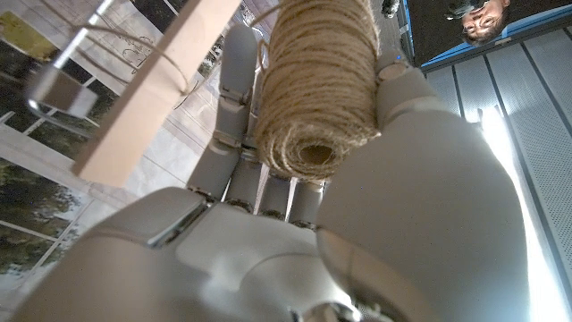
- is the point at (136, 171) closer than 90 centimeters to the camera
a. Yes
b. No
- a.
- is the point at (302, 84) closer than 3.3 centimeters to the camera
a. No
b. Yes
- a.
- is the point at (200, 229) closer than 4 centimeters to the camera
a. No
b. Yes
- a.
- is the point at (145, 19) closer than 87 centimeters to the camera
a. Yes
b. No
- a.
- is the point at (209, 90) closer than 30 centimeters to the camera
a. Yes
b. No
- b.
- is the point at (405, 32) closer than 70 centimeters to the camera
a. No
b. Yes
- a.
